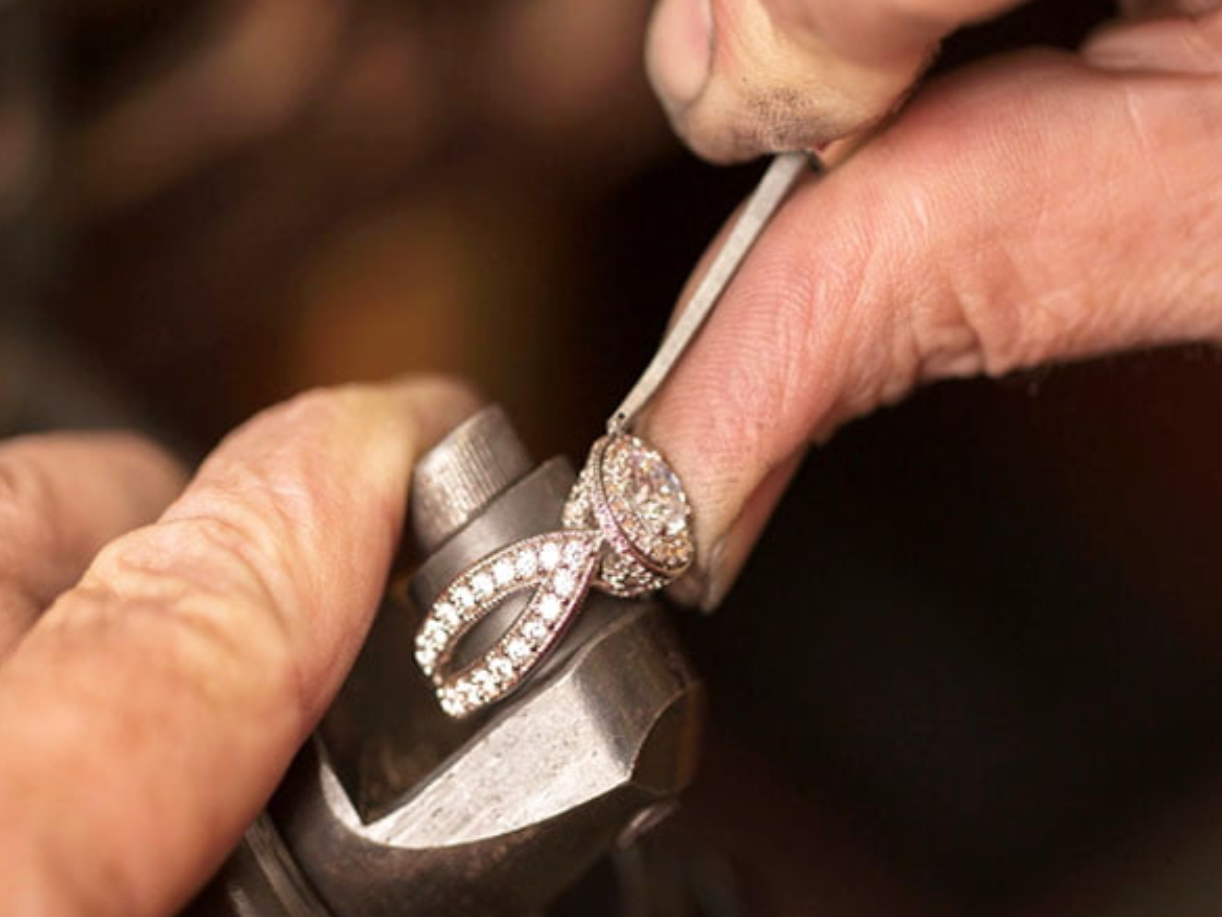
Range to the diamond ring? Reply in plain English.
The camera sees the diamond ring at a depth of 214 mm.
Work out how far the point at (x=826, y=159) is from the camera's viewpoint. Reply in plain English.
The camera is separated from the point at (x=826, y=159) by 233 mm.
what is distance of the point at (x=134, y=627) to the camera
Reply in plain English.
The camera sees the point at (x=134, y=627) at a depth of 204 mm.
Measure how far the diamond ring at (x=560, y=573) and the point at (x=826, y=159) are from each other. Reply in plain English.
As the crow flies, the diamond ring at (x=560, y=573) to the point at (x=826, y=159) is 46 mm.
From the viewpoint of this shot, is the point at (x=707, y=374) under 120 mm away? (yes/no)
No
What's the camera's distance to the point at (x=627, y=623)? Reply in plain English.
Judging by eye, the point at (x=627, y=623) is 216 mm from the camera.
